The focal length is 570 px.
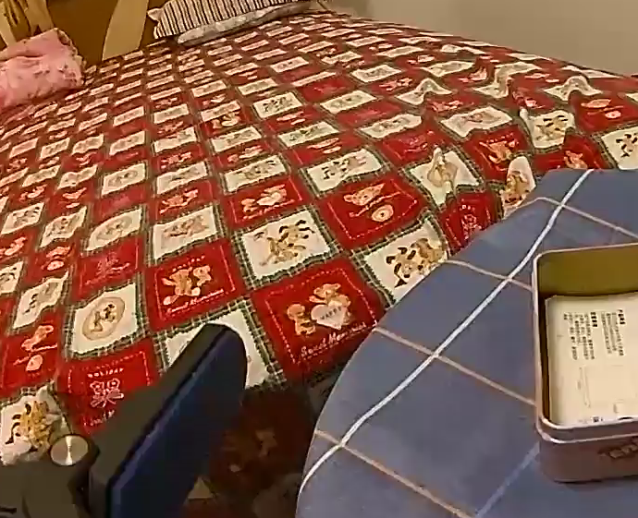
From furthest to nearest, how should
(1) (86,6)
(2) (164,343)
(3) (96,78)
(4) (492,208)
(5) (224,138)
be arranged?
(1) (86,6) → (3) (96,78) → (5) (224,138) → (4) (492,208) → (2) (164,343)

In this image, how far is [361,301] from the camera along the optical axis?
1.477 feet

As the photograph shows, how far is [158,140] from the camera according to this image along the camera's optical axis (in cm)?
91.5

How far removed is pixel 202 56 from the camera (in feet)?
5.139

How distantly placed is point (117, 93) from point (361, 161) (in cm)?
104.1

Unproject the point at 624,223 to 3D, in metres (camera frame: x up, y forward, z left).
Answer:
(0.023, 0.402, -0.239)

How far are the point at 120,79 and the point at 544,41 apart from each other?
1521 millimetres

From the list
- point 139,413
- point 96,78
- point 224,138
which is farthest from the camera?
point 96,78

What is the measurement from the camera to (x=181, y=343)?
17.96 inches

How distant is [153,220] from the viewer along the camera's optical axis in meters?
0.651

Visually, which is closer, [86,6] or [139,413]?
[139,413]

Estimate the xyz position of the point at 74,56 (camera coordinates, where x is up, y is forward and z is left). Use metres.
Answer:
(0.622, 1.721, 0.868)

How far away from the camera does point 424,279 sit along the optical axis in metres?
0.429

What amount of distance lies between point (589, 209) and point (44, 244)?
65.5 centimetres

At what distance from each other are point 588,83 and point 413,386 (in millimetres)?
566

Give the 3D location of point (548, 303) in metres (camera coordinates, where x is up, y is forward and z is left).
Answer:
(-0.033, 0.364, -0.154)

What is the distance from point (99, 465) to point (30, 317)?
0.546 metres

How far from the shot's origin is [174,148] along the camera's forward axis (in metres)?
0.886

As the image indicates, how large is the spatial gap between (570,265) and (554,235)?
7.0 centimetres

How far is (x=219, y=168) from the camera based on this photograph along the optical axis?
0.745 metres

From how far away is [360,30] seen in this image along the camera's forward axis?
137.5cm

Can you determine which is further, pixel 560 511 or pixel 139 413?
pixel 560 511

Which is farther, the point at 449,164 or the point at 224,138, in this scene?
the point at 224,138
